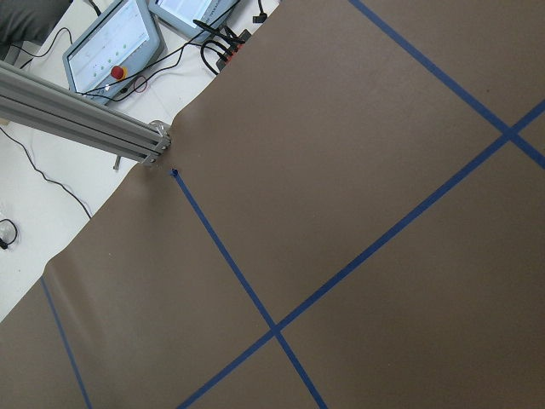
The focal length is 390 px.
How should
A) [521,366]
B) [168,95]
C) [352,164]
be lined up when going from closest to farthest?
[521,366] < [352,164] < [168,95]

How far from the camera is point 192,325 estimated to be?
2.070ft

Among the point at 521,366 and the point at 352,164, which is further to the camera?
the point at 352,164

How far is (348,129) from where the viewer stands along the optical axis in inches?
21.85

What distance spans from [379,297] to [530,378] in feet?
0.576

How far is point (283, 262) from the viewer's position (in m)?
0.572

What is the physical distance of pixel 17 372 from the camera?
825 mm

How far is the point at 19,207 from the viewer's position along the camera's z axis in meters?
1.095

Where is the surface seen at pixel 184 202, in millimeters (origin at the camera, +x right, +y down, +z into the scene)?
(-154, -2, 678)

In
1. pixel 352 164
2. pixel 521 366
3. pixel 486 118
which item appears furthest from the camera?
pixel 352 164

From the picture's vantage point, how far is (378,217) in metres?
0.517

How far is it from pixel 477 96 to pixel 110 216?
25.51 inches

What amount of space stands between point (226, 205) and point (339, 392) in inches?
12.43

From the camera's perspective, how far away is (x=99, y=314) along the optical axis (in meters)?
0.735

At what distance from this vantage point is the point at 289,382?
1.773 ft

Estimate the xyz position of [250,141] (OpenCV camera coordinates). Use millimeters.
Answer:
(-37, -98, 631)

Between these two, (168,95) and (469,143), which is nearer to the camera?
(469,143)

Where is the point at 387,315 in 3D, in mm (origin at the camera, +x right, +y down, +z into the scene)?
(143, 141, 493)

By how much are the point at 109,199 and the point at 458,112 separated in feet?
2.052

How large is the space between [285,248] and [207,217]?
0.504 ft

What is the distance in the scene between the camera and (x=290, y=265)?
0.566m

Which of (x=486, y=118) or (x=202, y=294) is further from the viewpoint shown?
(x=202, y=294)

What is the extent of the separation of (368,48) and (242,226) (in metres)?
0.320
